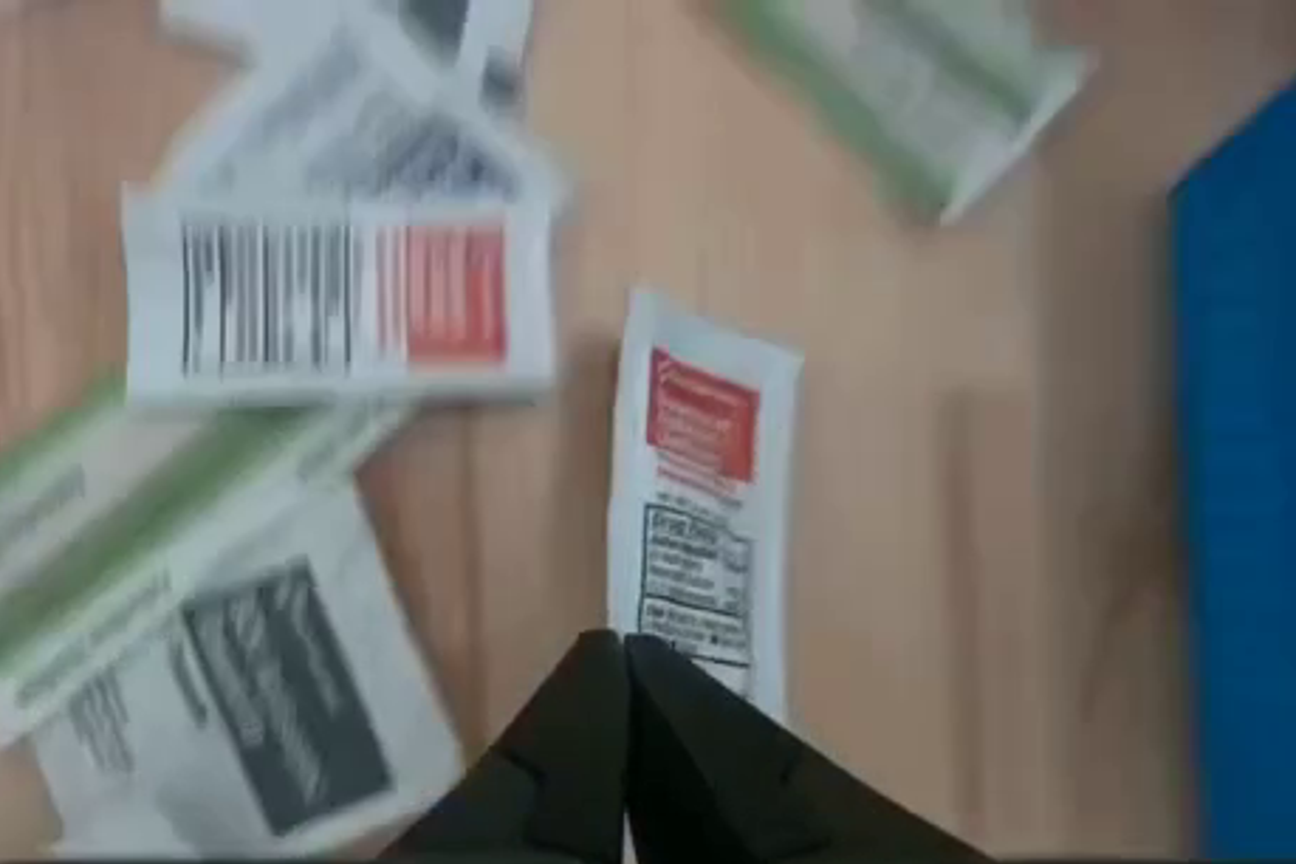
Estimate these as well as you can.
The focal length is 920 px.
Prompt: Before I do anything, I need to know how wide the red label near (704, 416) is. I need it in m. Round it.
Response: 0.02 metres.

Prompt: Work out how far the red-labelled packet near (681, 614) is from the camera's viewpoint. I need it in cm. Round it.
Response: 14 centimetres.

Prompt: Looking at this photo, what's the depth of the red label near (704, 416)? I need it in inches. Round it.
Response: 6 inches.

